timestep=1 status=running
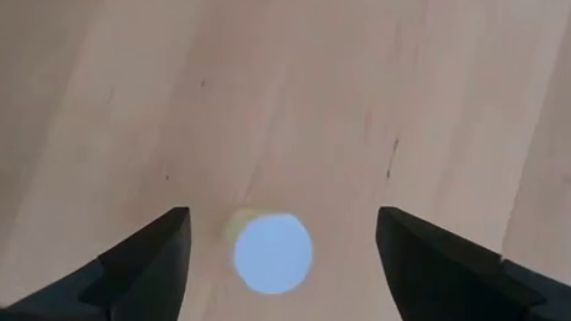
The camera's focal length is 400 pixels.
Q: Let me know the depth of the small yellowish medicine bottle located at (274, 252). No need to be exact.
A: ~5 inches.
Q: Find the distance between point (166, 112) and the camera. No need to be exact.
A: ~7 inches.
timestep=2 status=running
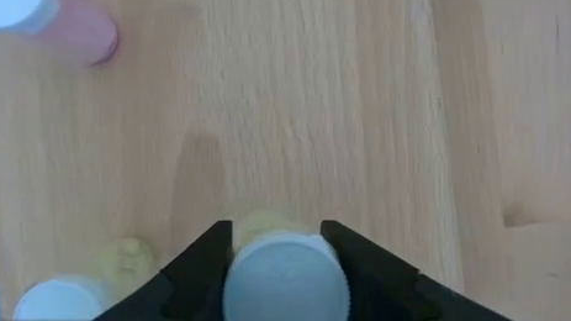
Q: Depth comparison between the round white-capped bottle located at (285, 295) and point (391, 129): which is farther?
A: Point (391, 129).
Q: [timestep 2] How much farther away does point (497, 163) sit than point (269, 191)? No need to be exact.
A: ~2 inches.
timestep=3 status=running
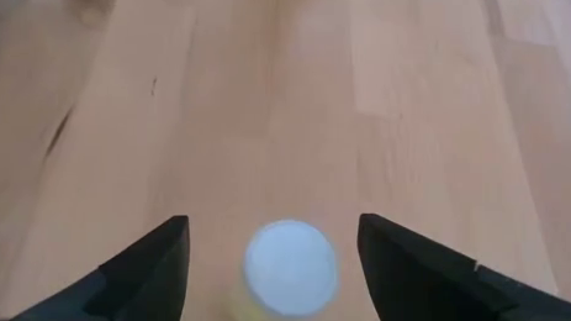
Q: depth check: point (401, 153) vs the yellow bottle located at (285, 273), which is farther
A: Point (401, 153).
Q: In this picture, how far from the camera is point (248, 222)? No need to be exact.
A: ~7 inches.
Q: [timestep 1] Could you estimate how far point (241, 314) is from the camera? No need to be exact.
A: ~7 inches.
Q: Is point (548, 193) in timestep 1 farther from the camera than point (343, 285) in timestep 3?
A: Yes.
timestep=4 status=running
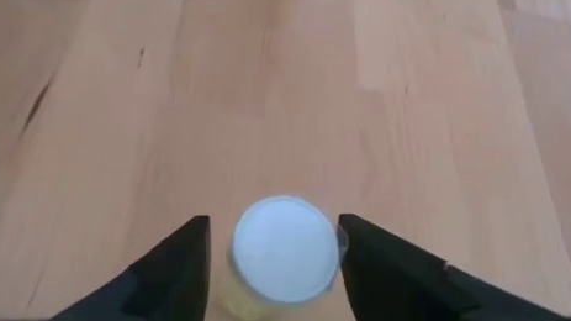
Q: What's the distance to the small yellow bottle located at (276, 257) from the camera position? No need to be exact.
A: ~4 inches.
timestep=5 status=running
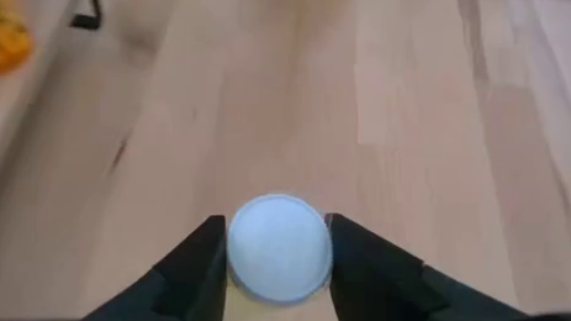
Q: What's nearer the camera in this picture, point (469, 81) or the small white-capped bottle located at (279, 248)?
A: The small white-capped bottle located at (279, 248).
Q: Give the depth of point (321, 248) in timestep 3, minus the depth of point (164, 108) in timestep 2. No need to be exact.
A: -2 inches.
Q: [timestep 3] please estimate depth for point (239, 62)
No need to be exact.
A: ~9 inches.
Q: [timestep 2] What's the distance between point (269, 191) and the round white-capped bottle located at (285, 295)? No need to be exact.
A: ~3 inches.
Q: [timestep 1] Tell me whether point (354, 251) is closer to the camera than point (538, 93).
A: Yes.
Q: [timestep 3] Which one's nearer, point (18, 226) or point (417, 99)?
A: Point (18, 226).
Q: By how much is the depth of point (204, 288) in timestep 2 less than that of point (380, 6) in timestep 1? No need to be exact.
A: 6 inches.
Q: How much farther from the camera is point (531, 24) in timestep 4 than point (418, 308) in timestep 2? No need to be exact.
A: 8 inches.
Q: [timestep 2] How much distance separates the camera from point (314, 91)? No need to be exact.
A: ~6 inches.
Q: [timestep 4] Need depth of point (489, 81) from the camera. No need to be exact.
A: ~9 inches.
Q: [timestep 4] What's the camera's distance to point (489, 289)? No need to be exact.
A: ~3 inches.
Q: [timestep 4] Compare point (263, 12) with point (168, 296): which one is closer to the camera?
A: Point (168, 296).
